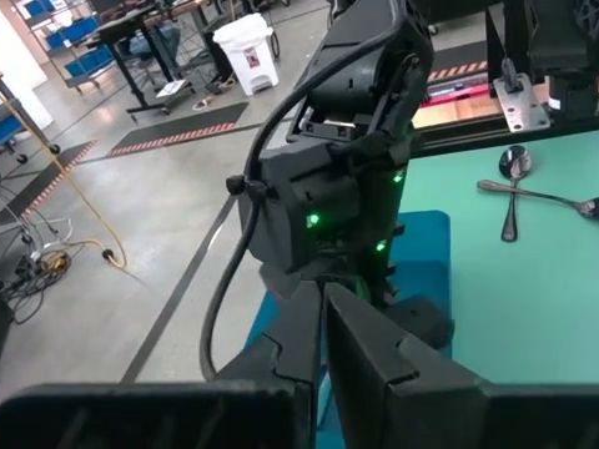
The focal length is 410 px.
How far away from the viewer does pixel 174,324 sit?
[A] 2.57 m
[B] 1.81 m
B
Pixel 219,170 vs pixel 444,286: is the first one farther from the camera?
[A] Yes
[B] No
A
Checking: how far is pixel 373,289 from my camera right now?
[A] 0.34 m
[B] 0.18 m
A
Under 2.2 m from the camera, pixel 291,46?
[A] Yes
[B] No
B
